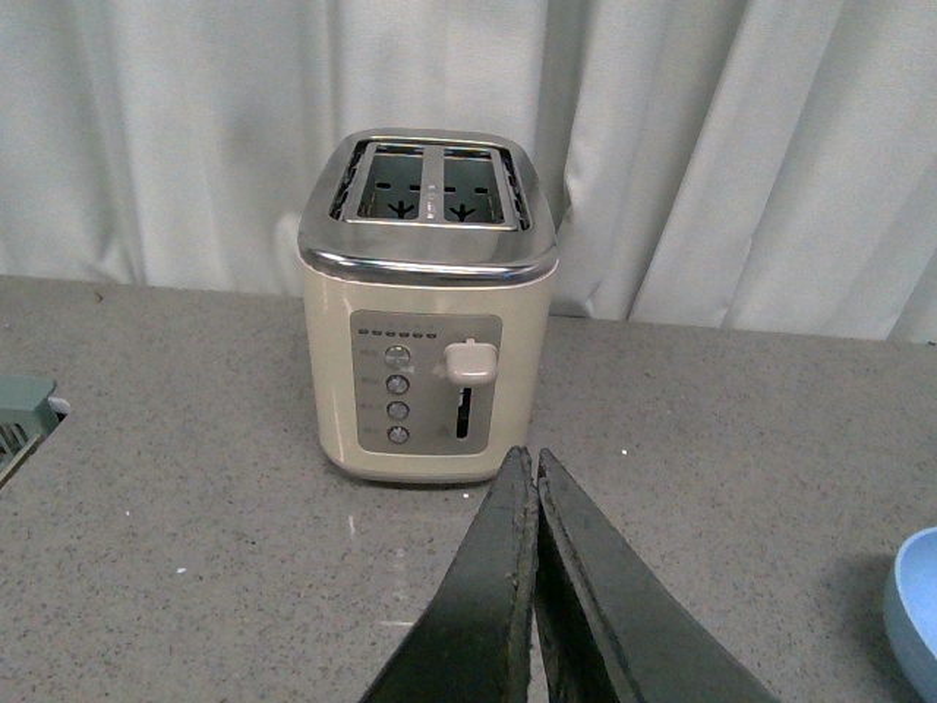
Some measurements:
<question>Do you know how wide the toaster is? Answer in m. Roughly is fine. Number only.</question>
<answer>0.14</answer>
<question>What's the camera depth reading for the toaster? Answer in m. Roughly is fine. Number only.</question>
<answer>0.33</answer>
